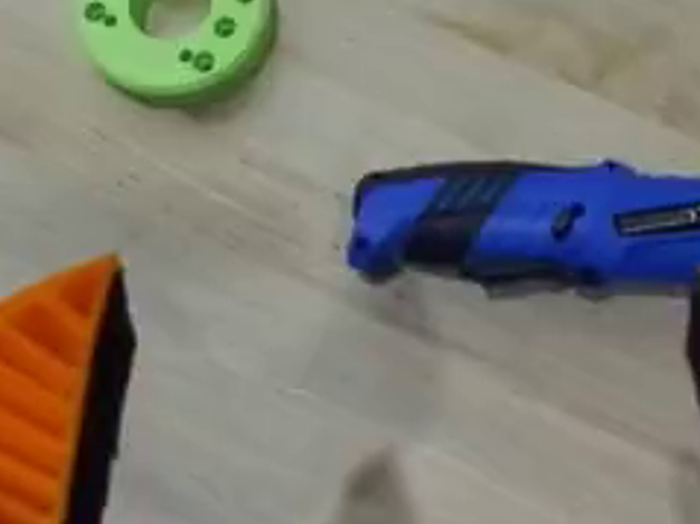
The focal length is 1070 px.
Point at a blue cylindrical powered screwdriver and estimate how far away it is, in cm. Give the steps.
Location: (598, 226)
Edge pixels: (626, 168), (626, 285)
Size in pixels = 285 − 168 = 117 px
True size ≈ 4.8 cm
Depth = focal length × true size / size in pixels = 1070 × 4.8 / 117 = 43.9 cm
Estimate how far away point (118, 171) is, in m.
0.486
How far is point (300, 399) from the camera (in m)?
0.455
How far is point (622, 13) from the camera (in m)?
0.498
